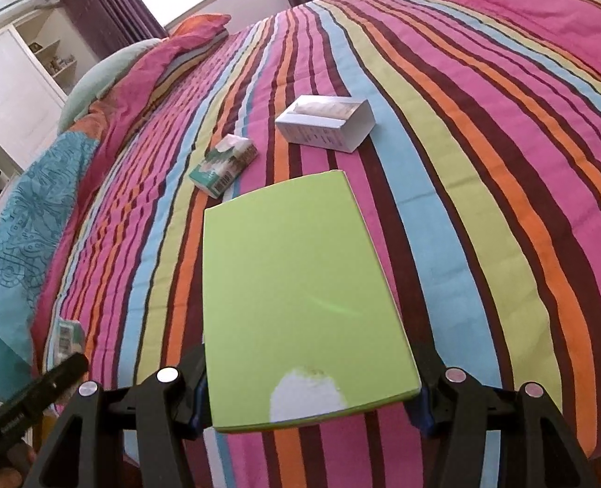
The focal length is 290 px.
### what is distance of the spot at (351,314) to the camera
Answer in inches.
3.0 inches

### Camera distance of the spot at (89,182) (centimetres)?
53.5 centimetres

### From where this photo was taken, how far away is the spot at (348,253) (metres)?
0.085 metres

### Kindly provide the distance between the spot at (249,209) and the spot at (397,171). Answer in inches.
5.7 inches

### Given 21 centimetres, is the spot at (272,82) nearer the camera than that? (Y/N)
N

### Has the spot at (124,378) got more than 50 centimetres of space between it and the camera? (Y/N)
N

